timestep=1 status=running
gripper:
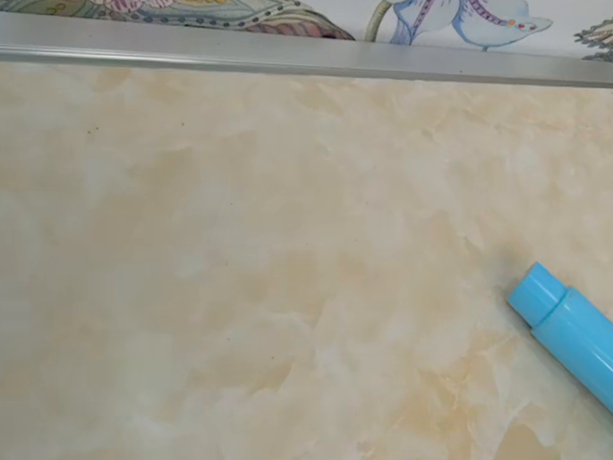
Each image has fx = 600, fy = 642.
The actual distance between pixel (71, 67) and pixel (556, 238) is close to 26cm.
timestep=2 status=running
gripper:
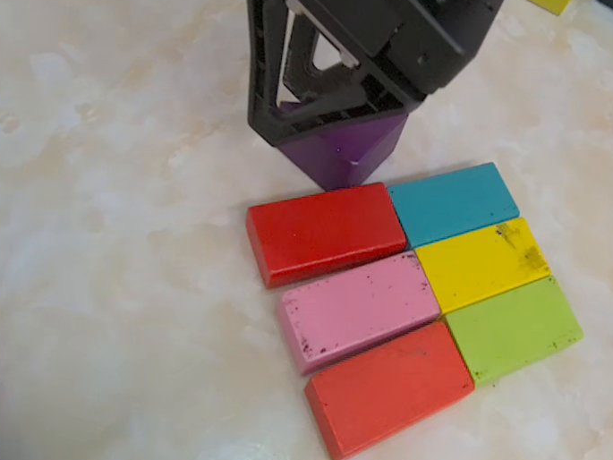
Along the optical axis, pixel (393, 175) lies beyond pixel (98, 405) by 7cm.
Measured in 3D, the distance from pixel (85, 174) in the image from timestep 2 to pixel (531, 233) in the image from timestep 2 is 19cm.
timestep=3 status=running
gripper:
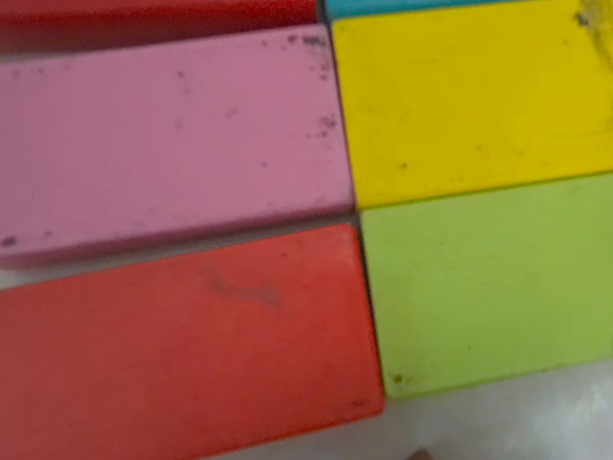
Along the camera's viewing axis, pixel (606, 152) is 10cm out.
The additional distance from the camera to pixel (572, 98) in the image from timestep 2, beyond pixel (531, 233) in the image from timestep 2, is 7cm.
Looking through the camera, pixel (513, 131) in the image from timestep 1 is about 37cm away.
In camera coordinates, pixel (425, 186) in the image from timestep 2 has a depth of 27cm.
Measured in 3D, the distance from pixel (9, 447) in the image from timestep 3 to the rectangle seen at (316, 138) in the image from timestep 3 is 6cm.
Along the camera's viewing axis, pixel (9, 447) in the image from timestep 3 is 10cm out.
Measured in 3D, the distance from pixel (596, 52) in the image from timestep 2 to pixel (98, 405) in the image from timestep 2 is 33cm.
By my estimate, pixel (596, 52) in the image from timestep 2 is 36cm from the camera.
